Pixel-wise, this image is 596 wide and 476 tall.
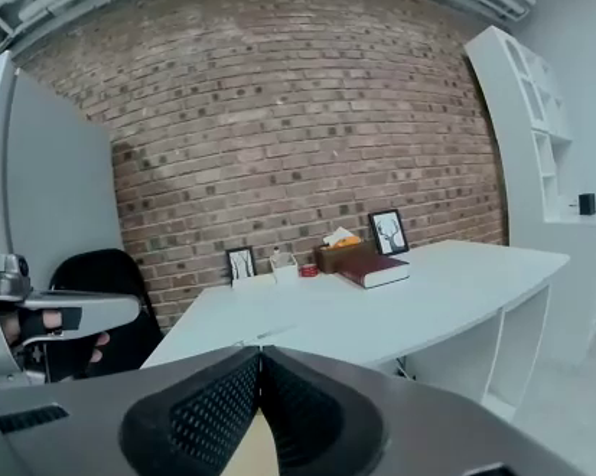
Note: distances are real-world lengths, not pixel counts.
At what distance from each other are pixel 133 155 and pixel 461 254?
142.1 cm

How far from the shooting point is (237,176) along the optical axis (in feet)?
2.835

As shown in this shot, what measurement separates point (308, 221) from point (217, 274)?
17.71 inches

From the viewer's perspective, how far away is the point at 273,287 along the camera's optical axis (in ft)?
2.477

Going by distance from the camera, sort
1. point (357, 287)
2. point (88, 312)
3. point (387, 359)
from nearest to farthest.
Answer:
point (88, 312) → point (387, 359) → point (357, 287)

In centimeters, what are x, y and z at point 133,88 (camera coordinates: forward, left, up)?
(73.3, 75.0, 72.1)

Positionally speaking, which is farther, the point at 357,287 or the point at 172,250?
the point at 172,250

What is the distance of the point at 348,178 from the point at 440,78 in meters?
0.937

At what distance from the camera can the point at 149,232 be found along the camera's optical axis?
0.802 m

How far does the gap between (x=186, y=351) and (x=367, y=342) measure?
0.358 metres

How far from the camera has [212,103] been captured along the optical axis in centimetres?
82.0

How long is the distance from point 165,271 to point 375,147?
1.108 meters

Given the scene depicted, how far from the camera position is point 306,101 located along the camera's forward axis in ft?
2.954

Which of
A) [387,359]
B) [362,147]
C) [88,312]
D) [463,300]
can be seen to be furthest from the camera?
[362,147]

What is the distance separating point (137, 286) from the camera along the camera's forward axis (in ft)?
2.218

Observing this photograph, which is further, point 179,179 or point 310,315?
point 179,179

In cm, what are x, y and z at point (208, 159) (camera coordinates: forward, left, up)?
(83.5, 36.8, 33.4)

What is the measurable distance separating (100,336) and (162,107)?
1.013 m

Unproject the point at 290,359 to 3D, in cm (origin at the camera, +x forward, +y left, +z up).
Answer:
(8.9, 0.2, -5.4)

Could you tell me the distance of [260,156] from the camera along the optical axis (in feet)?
2.878

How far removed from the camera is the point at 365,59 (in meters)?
0.945

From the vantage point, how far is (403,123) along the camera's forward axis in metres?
1.000

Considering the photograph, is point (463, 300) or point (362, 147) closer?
point (463, 300)
